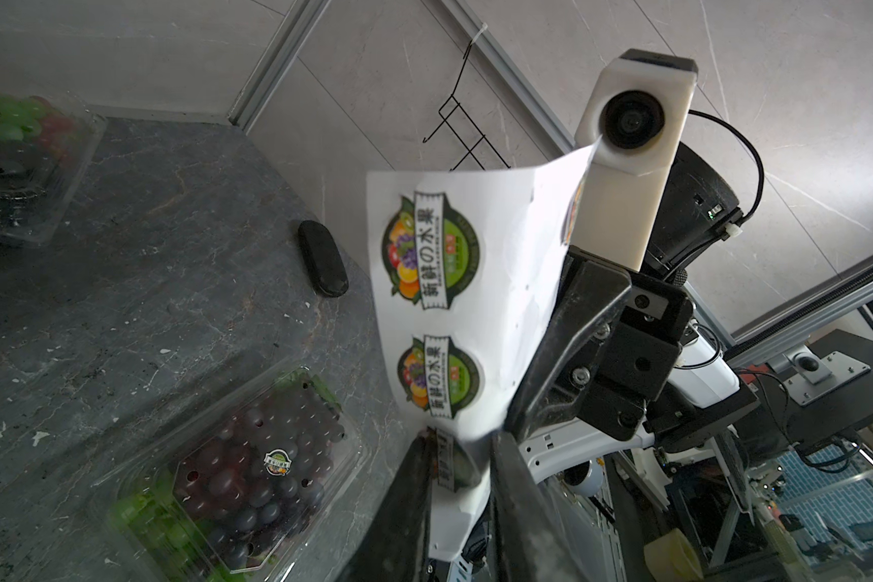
**Identify the one closer to the camera: the dark-fruit box at 214,507 or the sticker at 430,246.**
sticker

**To grasp the sticker at 430,246, what opening width is needed, in millimetres? Digits only.**
20

